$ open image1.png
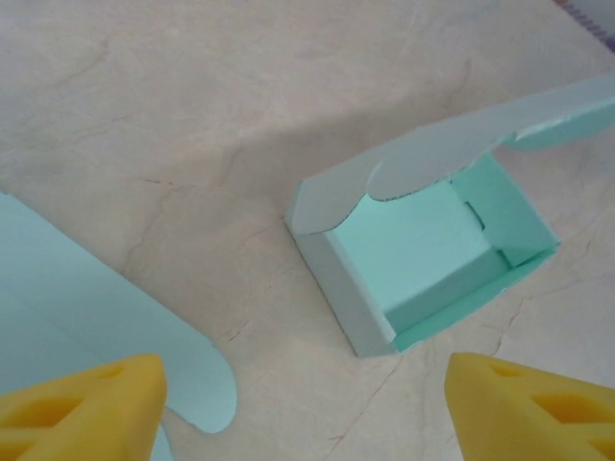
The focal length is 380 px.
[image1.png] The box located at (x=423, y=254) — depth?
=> 271 mm
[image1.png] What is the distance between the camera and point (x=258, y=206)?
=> 258 mm
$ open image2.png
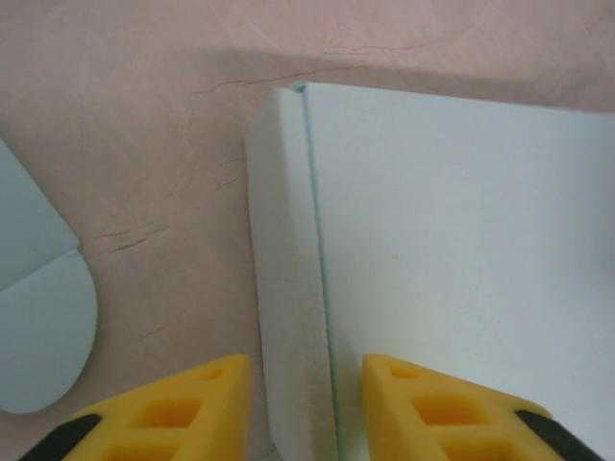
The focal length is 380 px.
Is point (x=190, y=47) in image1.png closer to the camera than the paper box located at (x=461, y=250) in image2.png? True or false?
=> False
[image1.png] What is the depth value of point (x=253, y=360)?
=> 211 mm
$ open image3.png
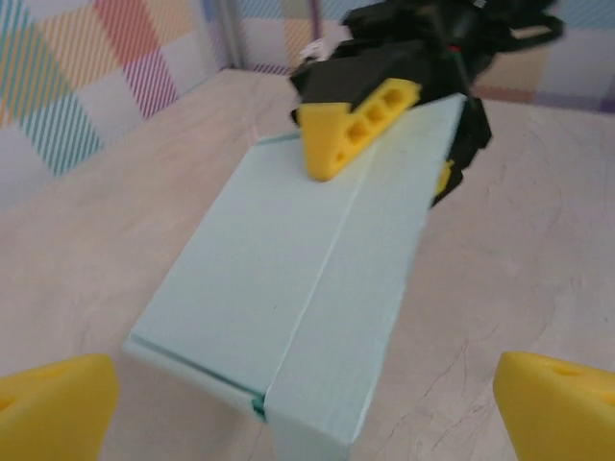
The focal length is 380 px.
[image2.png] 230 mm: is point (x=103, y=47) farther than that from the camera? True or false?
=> False
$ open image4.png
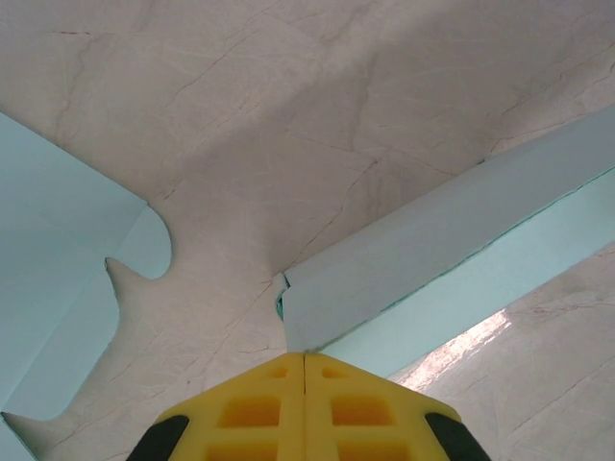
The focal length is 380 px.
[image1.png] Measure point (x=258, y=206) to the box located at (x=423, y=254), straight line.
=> 122 mm
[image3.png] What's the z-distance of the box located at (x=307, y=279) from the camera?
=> 153 mm
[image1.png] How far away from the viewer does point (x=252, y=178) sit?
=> 268 mm
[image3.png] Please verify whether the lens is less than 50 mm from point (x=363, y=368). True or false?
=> False
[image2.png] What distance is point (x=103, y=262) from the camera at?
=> 110 mm
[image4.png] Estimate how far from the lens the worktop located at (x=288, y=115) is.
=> 231 mm
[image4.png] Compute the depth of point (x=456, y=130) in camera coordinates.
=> 238 mm
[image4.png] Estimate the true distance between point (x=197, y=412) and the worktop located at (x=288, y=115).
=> 196 mm
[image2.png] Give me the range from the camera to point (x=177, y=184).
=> 120 mm
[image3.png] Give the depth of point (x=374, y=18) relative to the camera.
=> 193 mm
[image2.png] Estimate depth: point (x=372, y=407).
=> 77 mm
